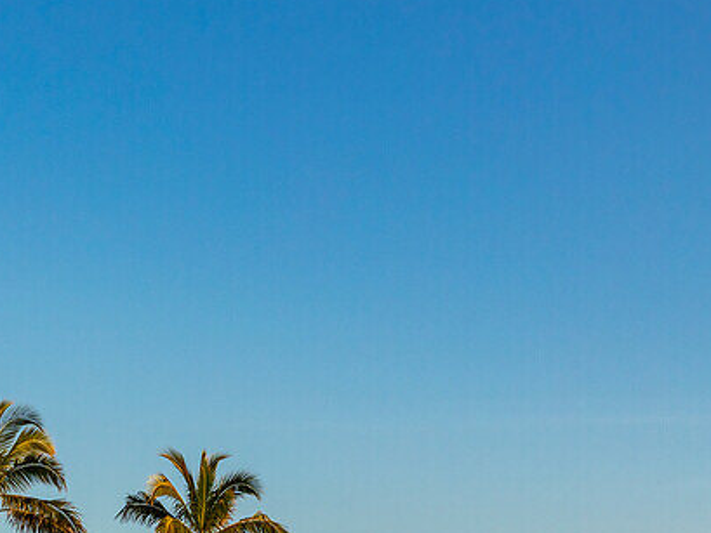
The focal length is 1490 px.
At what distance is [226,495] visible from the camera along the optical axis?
43.5 m

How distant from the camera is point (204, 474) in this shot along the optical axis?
4326 cm

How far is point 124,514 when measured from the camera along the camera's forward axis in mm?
43165

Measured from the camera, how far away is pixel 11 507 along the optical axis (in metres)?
38.4
